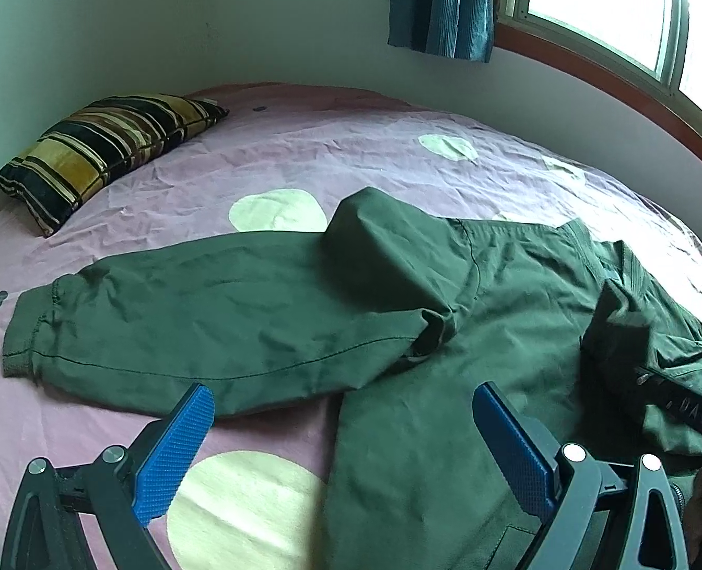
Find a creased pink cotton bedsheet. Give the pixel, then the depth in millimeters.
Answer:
(183, 197), 328 millimeters

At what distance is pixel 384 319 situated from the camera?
18.9 centimetres

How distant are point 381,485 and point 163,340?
166 mm

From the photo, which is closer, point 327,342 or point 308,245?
point 327,342

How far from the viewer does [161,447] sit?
0.220ft

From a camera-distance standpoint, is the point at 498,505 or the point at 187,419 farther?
the point at 498,505

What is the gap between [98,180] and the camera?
0.33m

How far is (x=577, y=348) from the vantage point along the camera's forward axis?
8.92 inches

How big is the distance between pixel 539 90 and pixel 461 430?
2.641ft

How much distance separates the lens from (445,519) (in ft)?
0.40

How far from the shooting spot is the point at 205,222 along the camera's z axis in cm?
29.9

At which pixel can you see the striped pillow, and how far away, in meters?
[105,150], 0.338 meters

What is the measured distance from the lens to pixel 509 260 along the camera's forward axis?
28.4cm

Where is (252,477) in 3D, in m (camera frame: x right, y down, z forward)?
(-0.053, 0.104, 0.145)

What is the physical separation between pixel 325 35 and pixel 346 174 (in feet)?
1.87

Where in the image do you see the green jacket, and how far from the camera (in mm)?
(444, 312), 201 mm

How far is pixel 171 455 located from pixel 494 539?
6.36 inches

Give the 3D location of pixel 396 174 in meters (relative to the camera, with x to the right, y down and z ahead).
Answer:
(0.061, -0.147, 0.407)

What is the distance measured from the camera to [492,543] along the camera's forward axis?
115 mm

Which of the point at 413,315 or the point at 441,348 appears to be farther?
the point at 441,348
